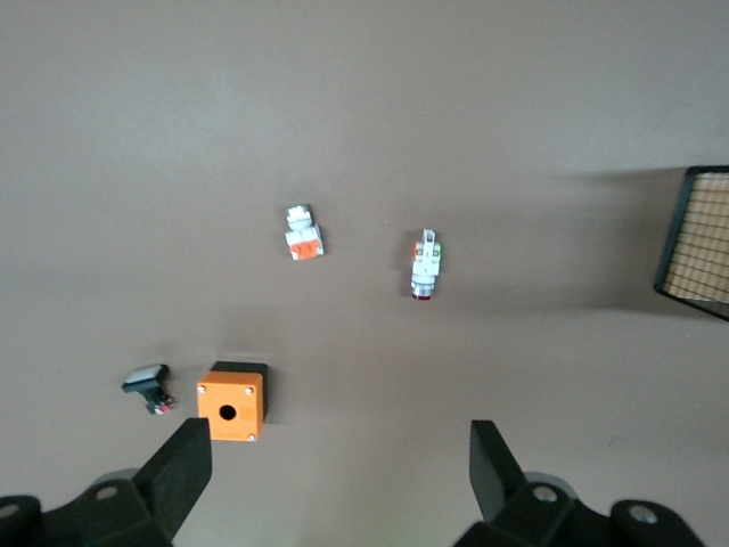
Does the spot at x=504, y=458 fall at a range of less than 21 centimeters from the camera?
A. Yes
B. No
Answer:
A.
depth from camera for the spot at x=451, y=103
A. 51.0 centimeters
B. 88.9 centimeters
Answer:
A.
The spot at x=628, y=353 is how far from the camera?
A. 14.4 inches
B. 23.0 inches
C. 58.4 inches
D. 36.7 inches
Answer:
B.
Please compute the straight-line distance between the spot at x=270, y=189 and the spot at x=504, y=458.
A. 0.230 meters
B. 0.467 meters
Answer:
B.
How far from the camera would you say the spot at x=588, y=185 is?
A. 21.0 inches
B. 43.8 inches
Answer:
A.
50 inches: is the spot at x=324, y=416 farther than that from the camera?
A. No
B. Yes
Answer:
A.
